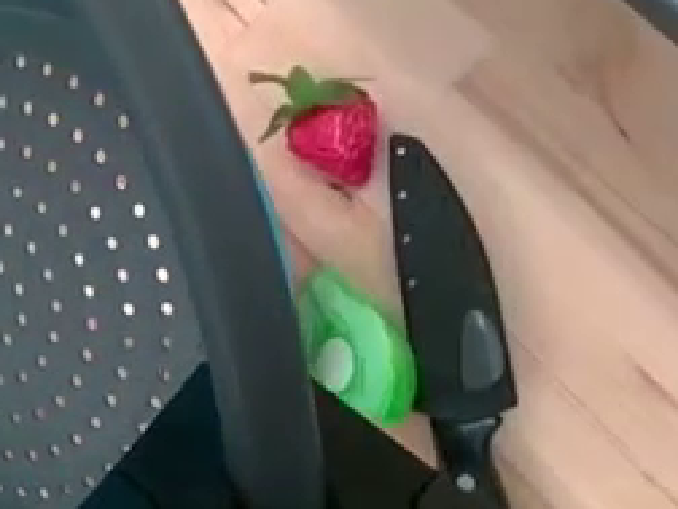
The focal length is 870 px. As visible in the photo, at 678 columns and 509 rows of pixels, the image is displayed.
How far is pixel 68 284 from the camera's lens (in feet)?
0.496

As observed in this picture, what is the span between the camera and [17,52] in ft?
0.481

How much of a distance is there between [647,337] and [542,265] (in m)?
0.039

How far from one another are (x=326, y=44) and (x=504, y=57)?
2.41 inches

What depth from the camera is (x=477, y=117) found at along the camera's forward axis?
0.315m

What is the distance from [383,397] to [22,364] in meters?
0.149

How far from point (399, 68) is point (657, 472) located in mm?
158

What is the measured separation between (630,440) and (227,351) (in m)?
0.259

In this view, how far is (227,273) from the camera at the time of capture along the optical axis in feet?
0.237

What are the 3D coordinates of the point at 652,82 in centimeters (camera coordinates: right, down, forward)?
(9.9, -5.6, 30.6)

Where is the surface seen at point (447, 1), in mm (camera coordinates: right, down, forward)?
(36, -88, 316)

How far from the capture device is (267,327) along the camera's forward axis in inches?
2.92

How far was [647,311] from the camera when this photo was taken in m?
0.306

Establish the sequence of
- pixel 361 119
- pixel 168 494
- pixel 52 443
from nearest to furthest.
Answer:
pixel 168 494 < pixel 52 443 < pixel 361 119

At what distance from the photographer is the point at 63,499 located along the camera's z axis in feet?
0.516

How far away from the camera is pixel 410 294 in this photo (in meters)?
0.307

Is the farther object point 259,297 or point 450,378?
point 450,378

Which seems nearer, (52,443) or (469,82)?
(52,443)

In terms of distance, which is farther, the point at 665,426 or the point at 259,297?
the point at 665,426

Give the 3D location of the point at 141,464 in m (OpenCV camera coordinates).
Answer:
(-0.017, 0.018, 0.073)

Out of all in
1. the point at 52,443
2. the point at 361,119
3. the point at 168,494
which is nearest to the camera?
the point at 168,494

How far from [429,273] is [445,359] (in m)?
0.029

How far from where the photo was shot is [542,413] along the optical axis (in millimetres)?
310
